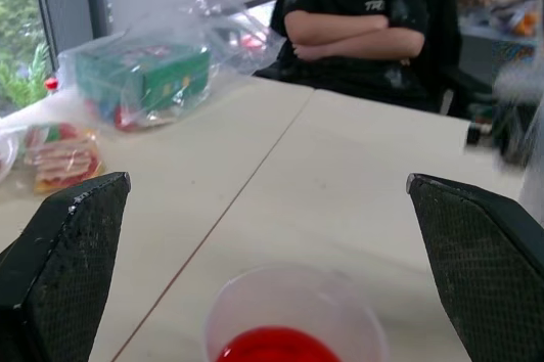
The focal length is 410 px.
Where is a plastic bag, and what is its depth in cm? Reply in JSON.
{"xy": [140, 78], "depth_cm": 52.2}
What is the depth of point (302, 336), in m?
0.25
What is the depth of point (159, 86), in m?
0.55
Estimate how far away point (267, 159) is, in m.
0.52
